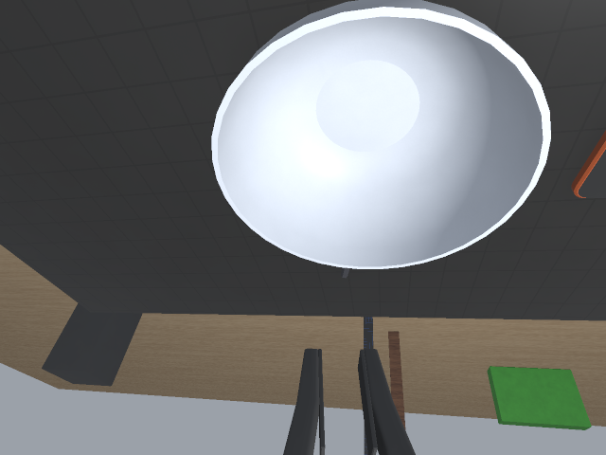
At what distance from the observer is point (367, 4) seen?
12.7cm

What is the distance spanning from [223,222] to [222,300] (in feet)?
0.527

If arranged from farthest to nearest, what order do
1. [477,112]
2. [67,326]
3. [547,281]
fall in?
[67,326] > [547,281] > [477,112]

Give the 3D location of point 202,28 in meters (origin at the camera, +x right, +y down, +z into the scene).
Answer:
(-0.057, -0.112, 0.201)

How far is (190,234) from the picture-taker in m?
0.353

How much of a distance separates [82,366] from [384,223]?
192.0 centimetres

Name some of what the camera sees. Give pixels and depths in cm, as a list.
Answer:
- bowl [381, 135]: 23.7 cm

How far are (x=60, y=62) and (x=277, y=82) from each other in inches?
5.68

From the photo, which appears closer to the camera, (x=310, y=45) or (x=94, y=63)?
(x=310, y=45)

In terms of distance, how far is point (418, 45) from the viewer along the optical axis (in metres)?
0.186

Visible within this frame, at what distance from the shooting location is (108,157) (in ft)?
0.935

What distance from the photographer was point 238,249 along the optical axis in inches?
14.34

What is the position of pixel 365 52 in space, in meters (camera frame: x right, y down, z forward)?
(0.034, -0.096, 0.196)

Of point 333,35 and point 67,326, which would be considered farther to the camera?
point 67,326

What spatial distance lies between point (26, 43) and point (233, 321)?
2605mm

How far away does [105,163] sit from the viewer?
290 millimetres

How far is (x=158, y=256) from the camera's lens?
390 millimetres

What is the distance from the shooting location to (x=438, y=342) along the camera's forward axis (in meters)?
2.567
